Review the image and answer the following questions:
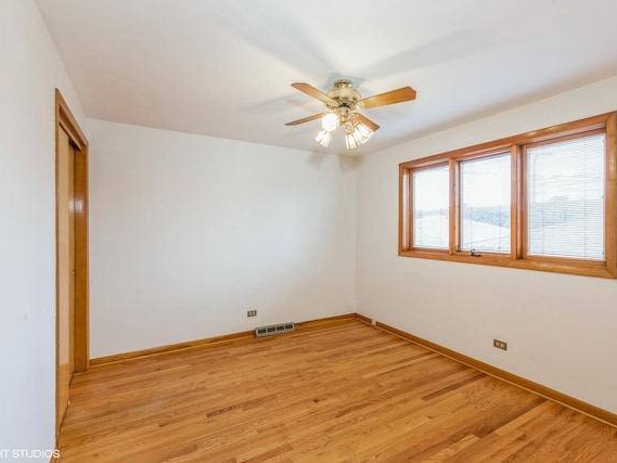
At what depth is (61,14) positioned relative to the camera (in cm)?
166

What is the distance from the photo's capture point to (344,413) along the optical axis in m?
2.32

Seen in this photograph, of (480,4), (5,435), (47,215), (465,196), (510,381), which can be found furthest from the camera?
(465,196)

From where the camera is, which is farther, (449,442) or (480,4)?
(449,442)

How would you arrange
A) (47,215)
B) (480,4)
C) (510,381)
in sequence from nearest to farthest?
(480,4) → (47,215) → (510,381)

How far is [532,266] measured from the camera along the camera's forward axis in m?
2.63

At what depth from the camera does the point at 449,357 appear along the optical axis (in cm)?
331

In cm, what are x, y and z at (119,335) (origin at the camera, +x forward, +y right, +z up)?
(329, -197, -109)

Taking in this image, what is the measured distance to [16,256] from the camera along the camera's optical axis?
1389mm

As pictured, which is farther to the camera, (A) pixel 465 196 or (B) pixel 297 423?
(A) pixel 465 196

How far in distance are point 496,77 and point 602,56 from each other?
592 millimetres

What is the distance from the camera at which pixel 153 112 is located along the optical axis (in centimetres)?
298

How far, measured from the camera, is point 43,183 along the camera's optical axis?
175 centimetres

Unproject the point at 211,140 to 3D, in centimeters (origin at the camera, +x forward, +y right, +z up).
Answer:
(374, -115, 109)

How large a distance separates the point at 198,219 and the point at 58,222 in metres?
1.73

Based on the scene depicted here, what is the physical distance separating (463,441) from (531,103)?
2.75 metres

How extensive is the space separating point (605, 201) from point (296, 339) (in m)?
3.30

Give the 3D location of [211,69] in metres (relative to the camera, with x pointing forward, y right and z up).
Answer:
(2.19, -0.68, 1.13)

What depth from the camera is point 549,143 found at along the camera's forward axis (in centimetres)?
264

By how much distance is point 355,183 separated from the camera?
4.79 m

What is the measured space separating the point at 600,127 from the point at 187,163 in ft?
12.7

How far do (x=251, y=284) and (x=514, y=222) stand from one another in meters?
3.01

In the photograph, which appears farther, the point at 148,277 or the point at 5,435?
the point at 148,277
